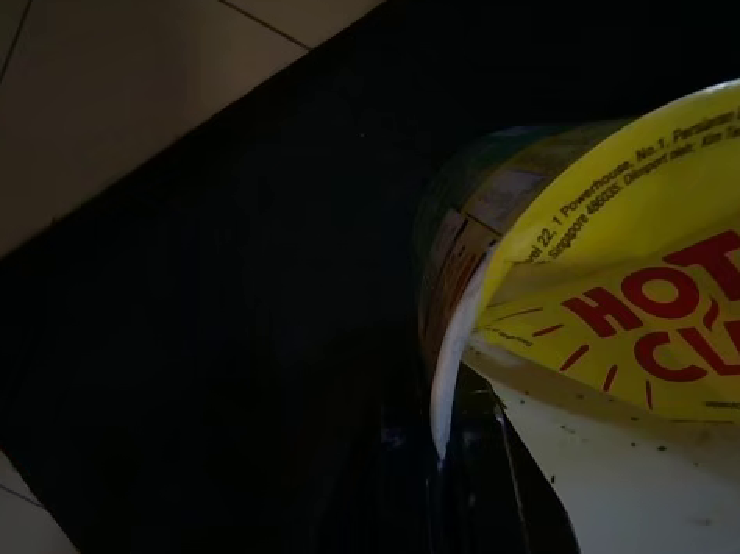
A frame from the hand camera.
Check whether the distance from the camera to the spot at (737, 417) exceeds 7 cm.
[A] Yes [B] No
[A]
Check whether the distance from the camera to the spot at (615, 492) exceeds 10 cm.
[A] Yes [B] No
[A]
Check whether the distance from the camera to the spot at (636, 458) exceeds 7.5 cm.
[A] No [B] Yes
[B]
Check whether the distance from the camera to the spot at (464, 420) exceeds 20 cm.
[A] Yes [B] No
[B]
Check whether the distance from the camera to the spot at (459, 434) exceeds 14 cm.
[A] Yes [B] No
[B]
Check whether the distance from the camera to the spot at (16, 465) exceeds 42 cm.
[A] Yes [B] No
[A]
